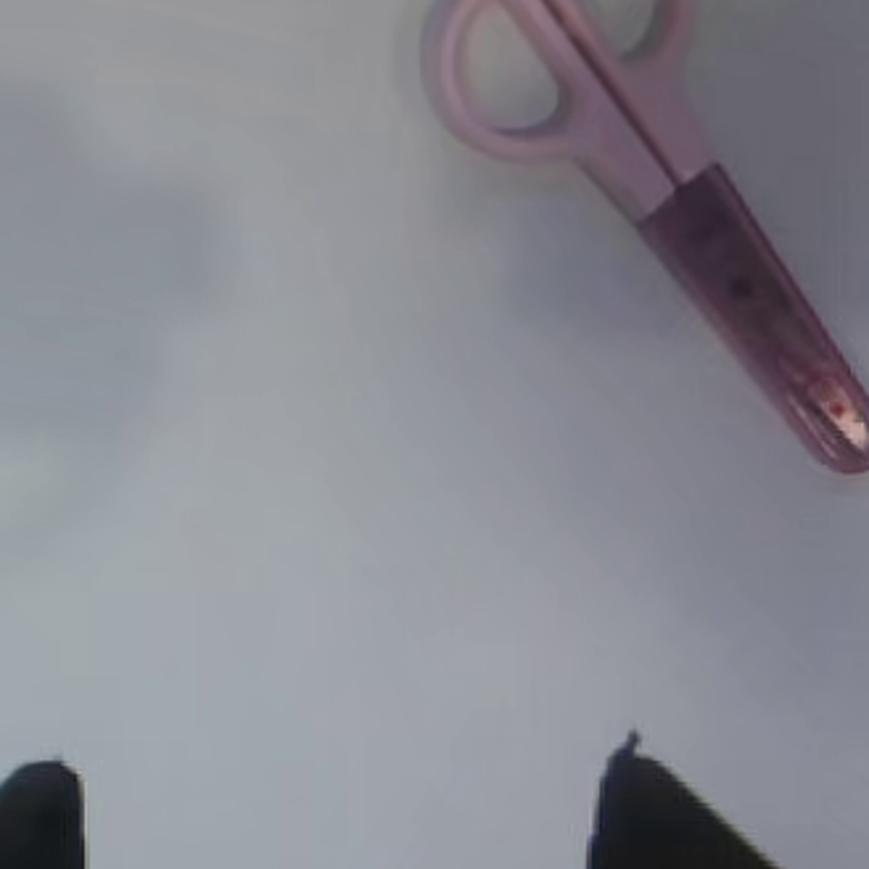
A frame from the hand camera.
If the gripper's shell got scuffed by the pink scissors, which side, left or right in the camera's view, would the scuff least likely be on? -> Left.
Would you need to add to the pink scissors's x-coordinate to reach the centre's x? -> No.
